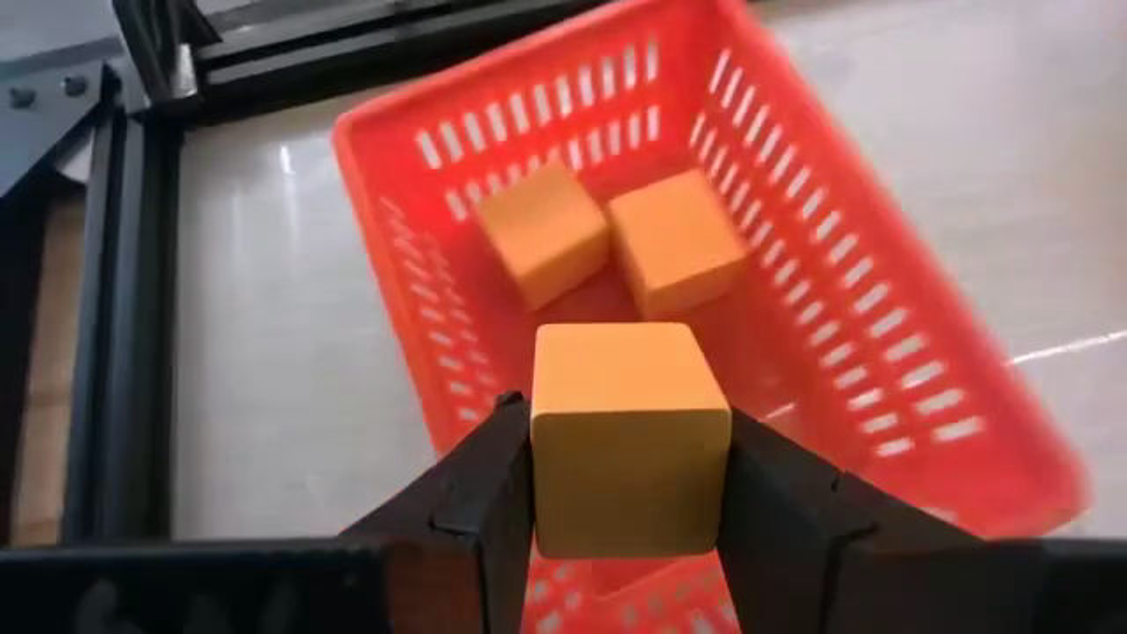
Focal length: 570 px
From the image, the width of the orange cube at (x=629, y=432) is estimated at 3 centimetres.
Measured in 3D, the distance from the orange bin at (x=881, y=335) to the orange cube at (x=629, y=432) is 9 centimetres.
The orange bin at (x=881, y=335) is at a depth of 14 centimetres.
